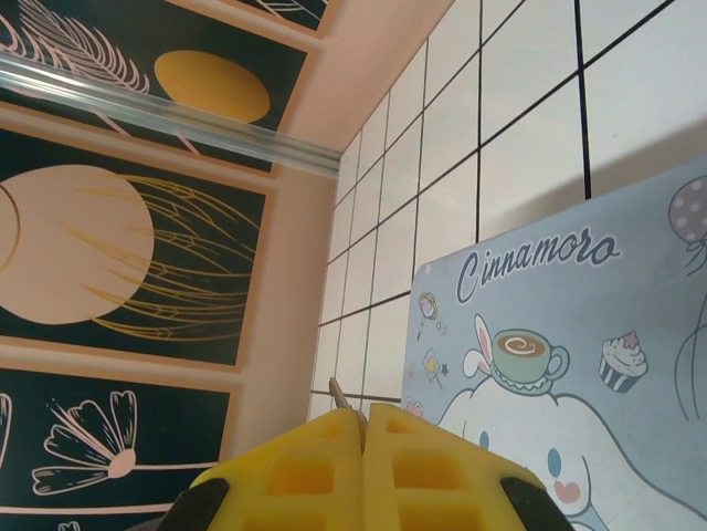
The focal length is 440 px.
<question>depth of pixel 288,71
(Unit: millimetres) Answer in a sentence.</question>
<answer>Seen from the camera, pixel 288,71 lies at a depth of 634mm.</answer>
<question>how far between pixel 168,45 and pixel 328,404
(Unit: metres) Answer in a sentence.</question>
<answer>The real-world distance between pixel 168,45 and pixel 328,404 is approximately 0.544m.</answer>
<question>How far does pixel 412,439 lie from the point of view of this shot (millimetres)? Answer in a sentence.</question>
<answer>Pixel 412,439 lies at roughly 75mm from the camera.</answer>
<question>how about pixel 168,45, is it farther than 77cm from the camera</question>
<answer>No</answer>
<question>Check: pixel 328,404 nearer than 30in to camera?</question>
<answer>Yes</answer>
